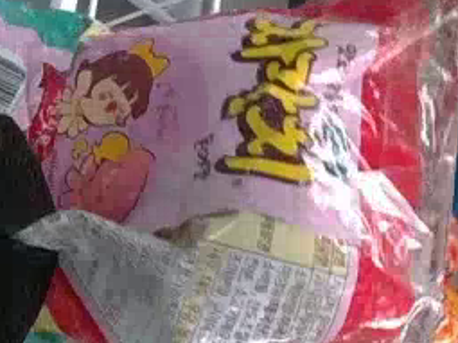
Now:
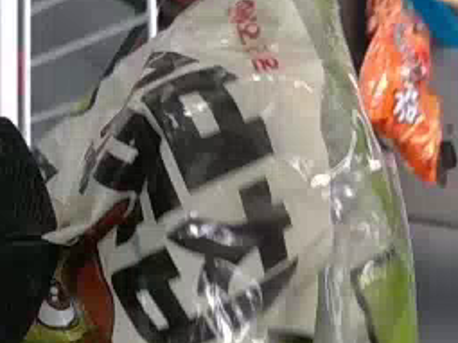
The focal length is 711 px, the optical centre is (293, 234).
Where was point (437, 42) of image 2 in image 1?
out of view
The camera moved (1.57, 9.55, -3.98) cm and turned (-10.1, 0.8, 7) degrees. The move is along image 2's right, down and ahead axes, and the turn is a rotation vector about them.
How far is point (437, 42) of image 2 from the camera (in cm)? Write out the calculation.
Same point in image 1: out of view, so can't triangulate
Estimated depth ≈ 141.7 cm
